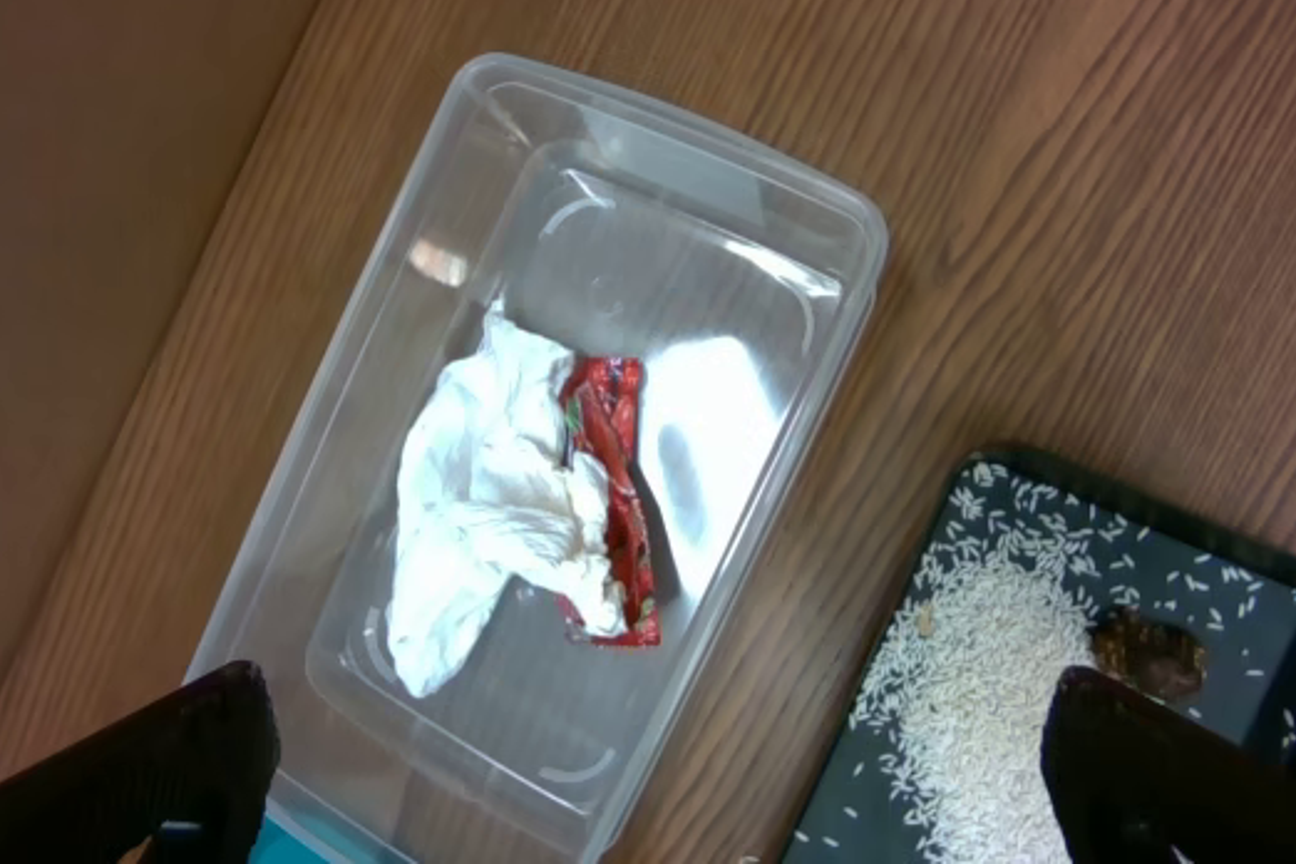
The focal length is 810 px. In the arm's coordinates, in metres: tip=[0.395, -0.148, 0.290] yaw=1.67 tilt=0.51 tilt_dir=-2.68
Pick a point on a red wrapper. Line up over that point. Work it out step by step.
Red wrapper: at (599, 396)
Where the gripper would land: (779, 515)
Offset right in the image ≈ -0.085 m
Offset up in the image ≈ 0.056 m
Image right, in the arm's axes = (cos(yaw), sin(yaw)) = (cos(1.67), sin(1.67)) = (-0.099, 0.995)
Image up, in the arm's axes = (-sin(yaw), cos(yaw)) = (-0.995, -0.099)
Move = offset right × image right + offset up × image up = -0.085 × (-0.099, 0.995) + 0.056 × (-0.995, -0.099) = (-0.047, -0.090) m
Target = tip + move = (0.395, -0.148) + (-0.047, -0.090) = (0.348, -0.238) m
Length of the move = √((-0.047)² + (-0.090)²) = 0.102 m
Lined up already (within 0.02 m)? 0.102 ≥ 0.02, so no
